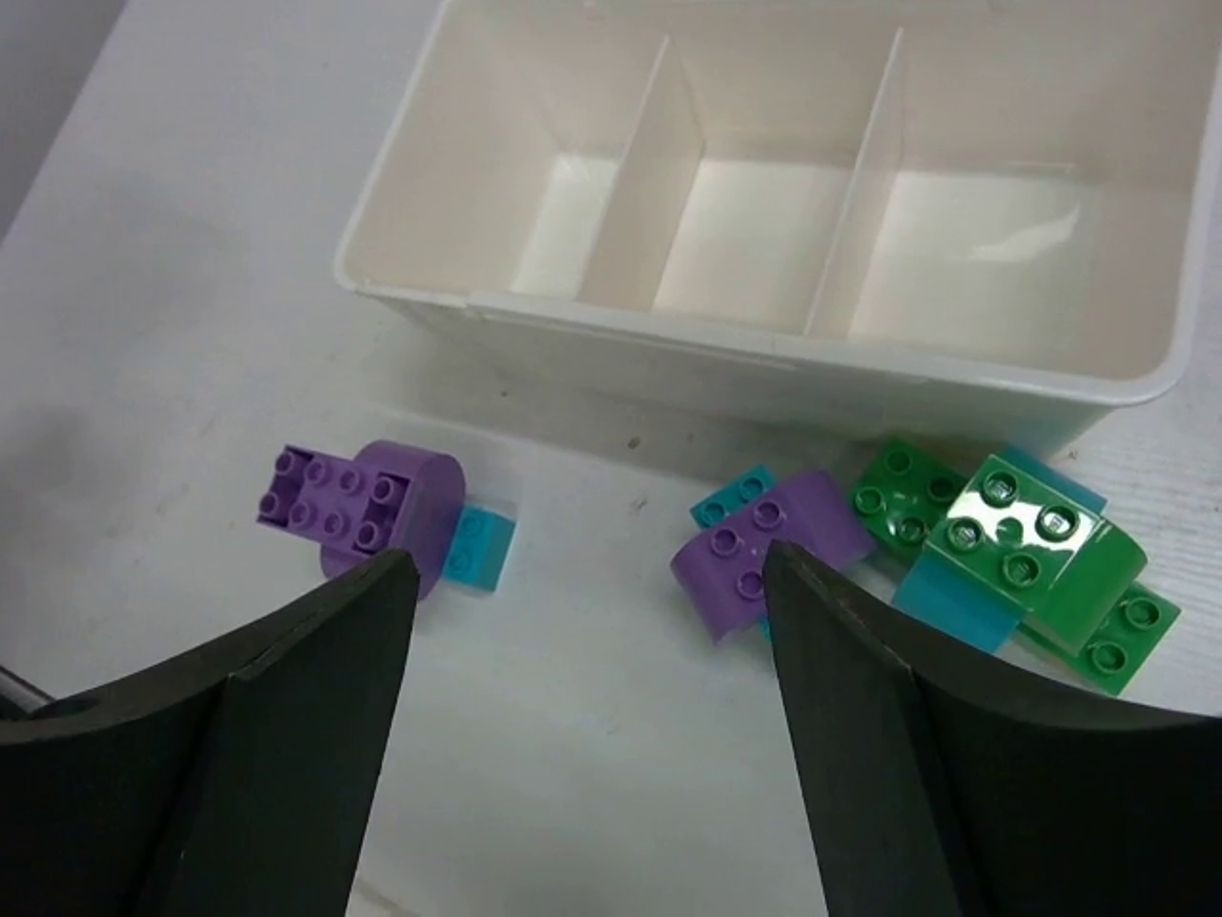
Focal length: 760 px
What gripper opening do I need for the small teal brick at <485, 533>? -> 2.4 centimeters
